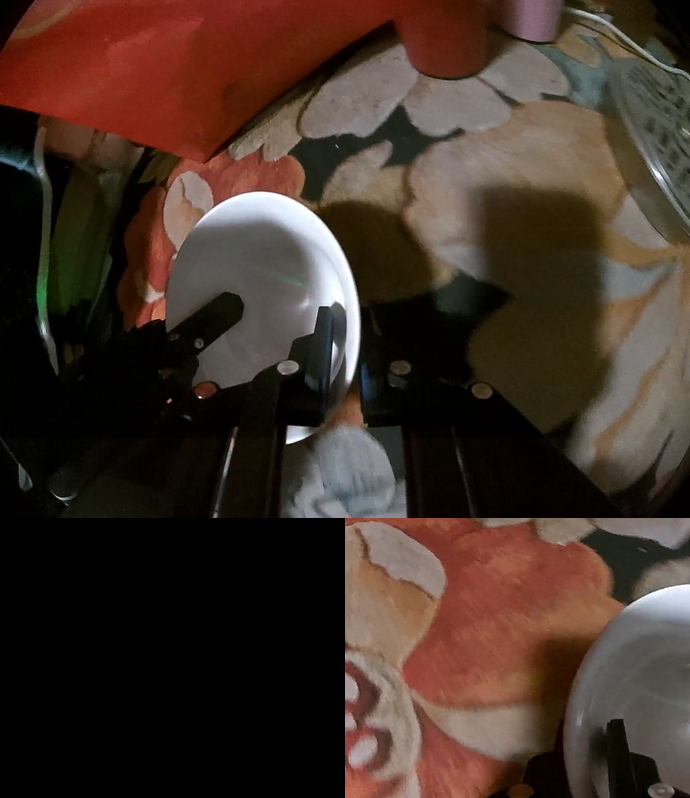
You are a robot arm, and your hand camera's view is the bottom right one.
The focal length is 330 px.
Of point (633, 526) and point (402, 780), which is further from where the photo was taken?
point (633, 526)

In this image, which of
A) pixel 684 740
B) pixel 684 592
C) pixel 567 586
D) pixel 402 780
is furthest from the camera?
pixel 567 586

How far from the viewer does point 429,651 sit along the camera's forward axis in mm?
178

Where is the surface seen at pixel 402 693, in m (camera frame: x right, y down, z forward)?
(-0.063, 0.019, 0.172)

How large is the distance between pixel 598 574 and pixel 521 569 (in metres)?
0.046

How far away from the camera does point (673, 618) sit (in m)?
0.124

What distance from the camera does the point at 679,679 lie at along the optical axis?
0.136 metres

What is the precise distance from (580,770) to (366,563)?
18.2 centimetres

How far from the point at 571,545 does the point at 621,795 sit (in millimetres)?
159

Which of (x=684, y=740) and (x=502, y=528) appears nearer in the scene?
(x=684, y=740)

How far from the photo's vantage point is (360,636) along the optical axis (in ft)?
0.599

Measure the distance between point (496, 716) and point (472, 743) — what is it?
19mm

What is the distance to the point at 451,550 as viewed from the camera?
0.646ft

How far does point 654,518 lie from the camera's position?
7.97 inches

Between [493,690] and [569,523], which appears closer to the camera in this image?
[493,690]

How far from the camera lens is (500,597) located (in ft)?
0.612

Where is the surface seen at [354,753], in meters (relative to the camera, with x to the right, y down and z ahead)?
(-0.093, 0.052, 0.163)

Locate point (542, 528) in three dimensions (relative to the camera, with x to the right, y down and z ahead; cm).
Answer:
(1.4, -8.2, 20.0)

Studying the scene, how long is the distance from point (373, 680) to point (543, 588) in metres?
0.111

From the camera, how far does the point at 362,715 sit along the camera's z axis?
169 mm

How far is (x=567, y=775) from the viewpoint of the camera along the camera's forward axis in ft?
0.306

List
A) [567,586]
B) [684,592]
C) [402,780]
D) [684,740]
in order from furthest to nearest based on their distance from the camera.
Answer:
1. [567,586]
2. [402,780]
3. [684,740]
4. [684,592]

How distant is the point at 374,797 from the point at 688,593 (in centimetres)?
18.2
